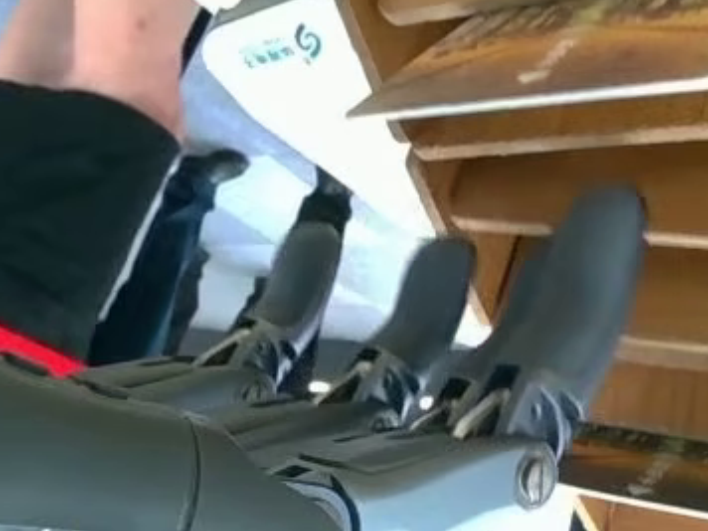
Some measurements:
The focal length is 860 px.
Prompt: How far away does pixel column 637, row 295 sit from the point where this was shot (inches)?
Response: Around 6.9 inches

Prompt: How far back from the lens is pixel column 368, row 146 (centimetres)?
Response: Around 29.0 centimetres

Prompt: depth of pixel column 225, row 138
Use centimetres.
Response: Around 238.8 centimetres

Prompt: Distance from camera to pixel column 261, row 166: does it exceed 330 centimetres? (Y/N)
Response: N

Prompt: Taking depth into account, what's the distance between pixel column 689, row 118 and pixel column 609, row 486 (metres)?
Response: Around 0.082 metres

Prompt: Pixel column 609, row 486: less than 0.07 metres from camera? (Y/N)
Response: N

